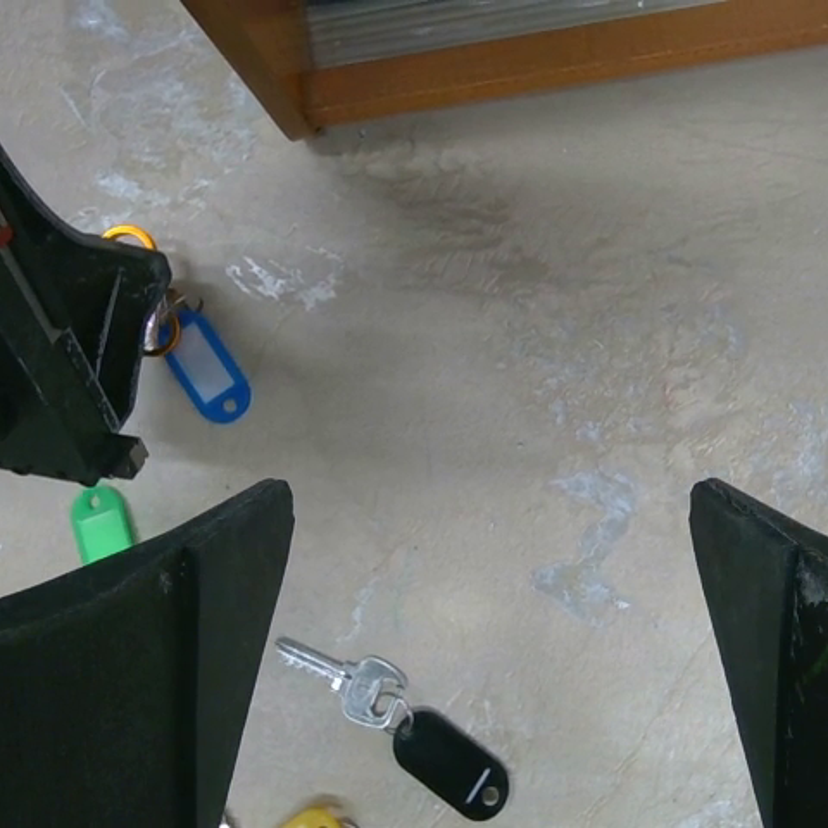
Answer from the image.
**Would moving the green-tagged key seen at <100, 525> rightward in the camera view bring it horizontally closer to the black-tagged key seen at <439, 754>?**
yes

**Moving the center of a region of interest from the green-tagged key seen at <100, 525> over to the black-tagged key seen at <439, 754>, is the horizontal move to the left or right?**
right

